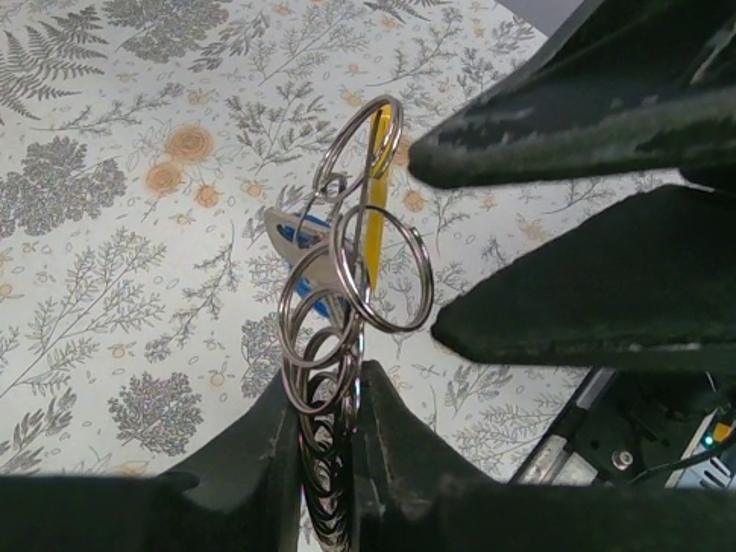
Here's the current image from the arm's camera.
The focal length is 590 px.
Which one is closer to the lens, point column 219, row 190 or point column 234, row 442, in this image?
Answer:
Point column 234, row 442.
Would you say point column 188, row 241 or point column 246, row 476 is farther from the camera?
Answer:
Point column 188, row 241.
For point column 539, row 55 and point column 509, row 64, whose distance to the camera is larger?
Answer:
Point column 509, row 64.
